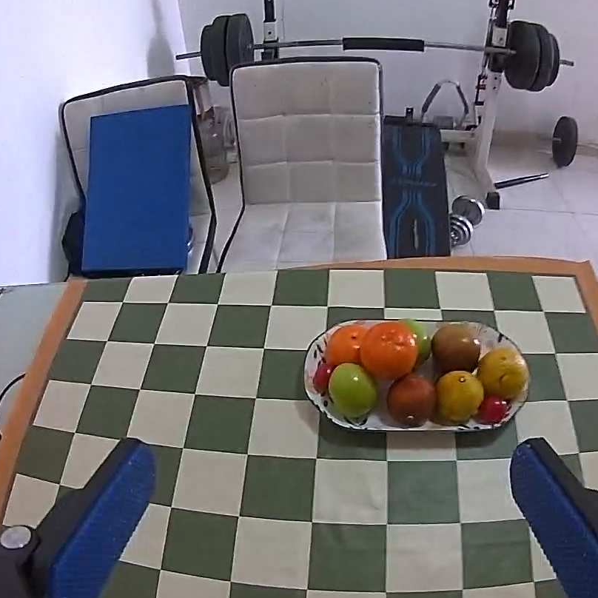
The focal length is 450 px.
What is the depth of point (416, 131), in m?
1.982
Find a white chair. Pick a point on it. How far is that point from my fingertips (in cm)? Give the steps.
Where the fingertips would meet: pixel (329, 428), depth ≈ 13.1 cm
White chair: pixel (306, 164), depth ≈ 121.5 cm
Ahead = object depth - fingertip depth = 121.5 - 13.1 = 108.4 cm
Right of the fingertips ≈ -6.8 cm
Down from the fingertips ≈ -44.0 cm
Distance = sqrt(ahead^2 + right^2 + down^2) = sqrt(108.4^2 + (-6.8)^2 + (-44.0)^2) = 117.2 cm
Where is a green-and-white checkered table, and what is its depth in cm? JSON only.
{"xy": [328, 519], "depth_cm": 44.8}
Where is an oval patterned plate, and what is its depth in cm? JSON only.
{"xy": [317, 394], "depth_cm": 52.3}
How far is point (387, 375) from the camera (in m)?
0.487
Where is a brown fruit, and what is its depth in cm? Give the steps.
Pixel: (455, 347)
Edge pixels: (431, 347), (481, 347)
Apparent span = 481 - 431 = 50 px
Actual span ≈ 6.0 cm
Distance from the camera = focal length * actual span / apparent span = 450 * 6.0 / 50 = 54.0 cm
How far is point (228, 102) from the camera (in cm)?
211.7
